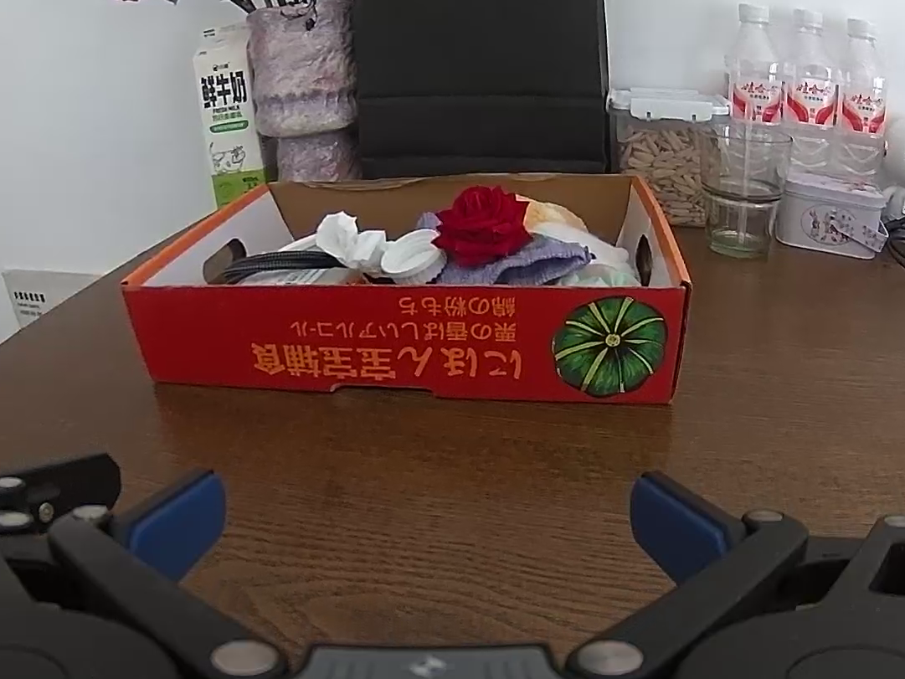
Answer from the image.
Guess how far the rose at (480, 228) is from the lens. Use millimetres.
354 millimetres

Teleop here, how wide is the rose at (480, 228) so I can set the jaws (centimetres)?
5.1 centimetres

